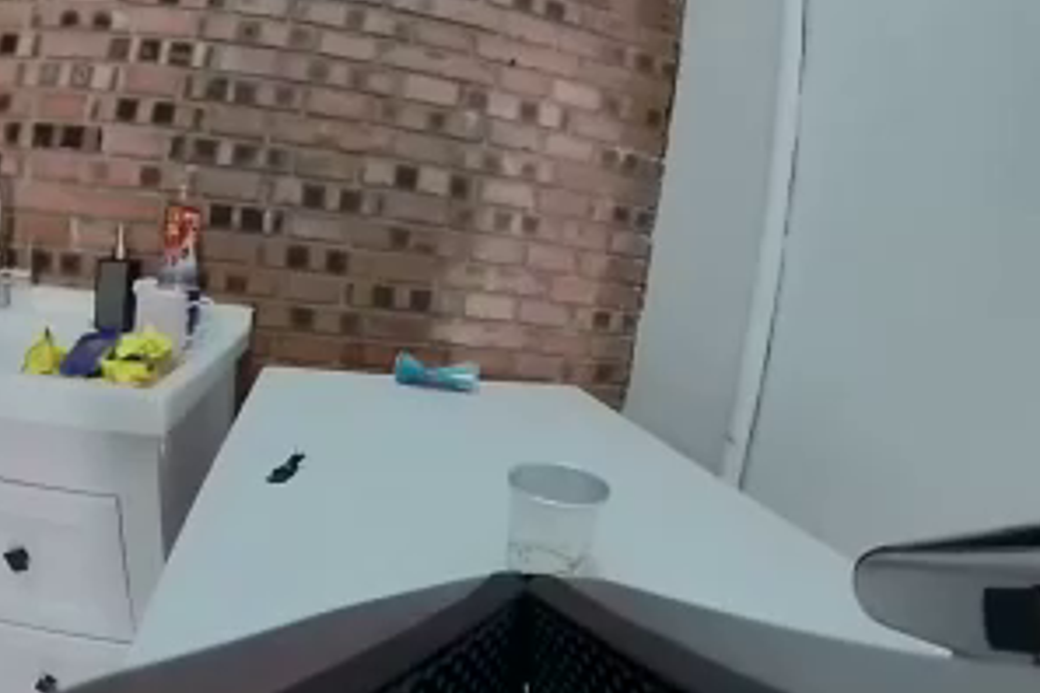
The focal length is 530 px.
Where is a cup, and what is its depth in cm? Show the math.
Position in the image: (541, 551)
Opposite edges: (509, 518), (597, 518)
Apparent span = 597 - 509 = 88 px
Real span ~ 6.0 cm
Depth = focal length * real span / apparent span = 530 * 6.0 / 88 = 36.1 cm
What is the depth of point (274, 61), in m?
0.890
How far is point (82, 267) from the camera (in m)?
0.837
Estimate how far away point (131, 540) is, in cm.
51.8
